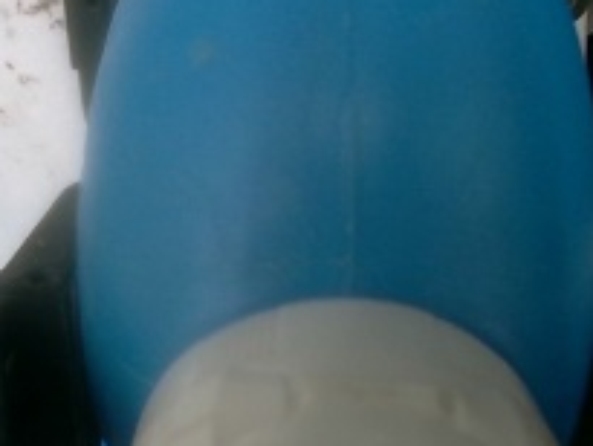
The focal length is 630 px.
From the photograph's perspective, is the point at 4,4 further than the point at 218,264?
Yes

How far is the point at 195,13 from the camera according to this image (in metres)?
0.071

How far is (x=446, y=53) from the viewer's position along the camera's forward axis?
0.069m

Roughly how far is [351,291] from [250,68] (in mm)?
26

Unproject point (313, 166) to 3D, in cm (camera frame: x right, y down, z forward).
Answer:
(0.2, -0.6, 6.7)

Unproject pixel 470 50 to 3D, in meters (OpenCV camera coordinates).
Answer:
(0.019, -0.019, 0.070)

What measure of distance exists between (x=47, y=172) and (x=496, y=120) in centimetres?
29.7

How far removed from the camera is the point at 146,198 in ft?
0.232

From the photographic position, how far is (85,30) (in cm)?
12.7

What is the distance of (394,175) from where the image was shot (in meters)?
0.068

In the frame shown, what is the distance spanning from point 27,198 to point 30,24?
0.094 metres

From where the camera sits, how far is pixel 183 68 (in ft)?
0.230

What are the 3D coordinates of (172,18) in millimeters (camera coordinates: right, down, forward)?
(-15, -24, 72)

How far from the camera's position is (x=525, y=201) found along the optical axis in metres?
0.072

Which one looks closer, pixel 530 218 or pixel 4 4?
pixel 530 218

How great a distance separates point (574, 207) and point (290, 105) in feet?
0.114

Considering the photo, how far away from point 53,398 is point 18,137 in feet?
0.887

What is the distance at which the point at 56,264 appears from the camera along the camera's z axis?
0.080 metres

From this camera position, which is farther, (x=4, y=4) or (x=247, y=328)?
(x=4, y=4)

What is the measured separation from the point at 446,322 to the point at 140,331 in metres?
0.034

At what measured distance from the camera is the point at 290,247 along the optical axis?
67mm
